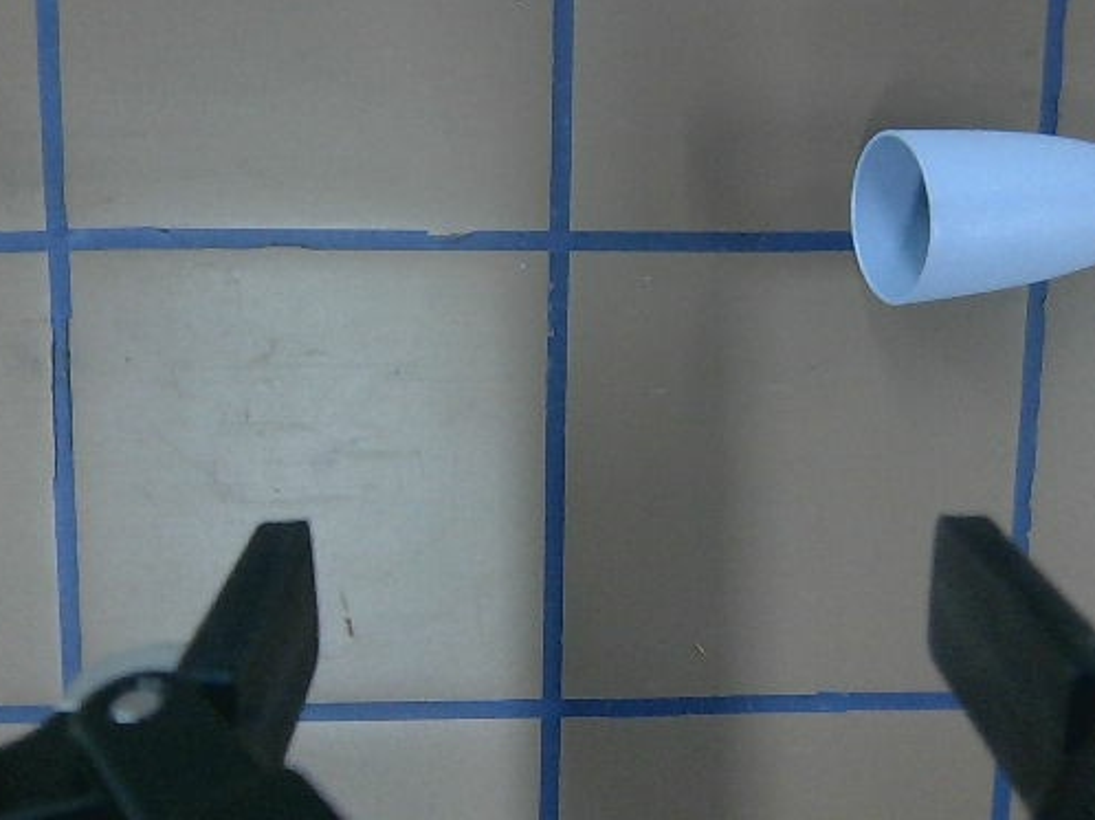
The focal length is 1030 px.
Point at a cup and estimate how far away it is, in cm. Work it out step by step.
Position in the image: (961, 214)
Opposite edges: (994, 133), (994, 289)
Size in the image = 289 − 133 = 156 px
True size ≈ 6.8 cm
Depth = focal length × true size / size in the image = 1030 × 6.8 / 156 = 44.9 cm
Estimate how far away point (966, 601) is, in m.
0.13
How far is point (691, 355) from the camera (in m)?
0.52
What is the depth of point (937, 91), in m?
0.53
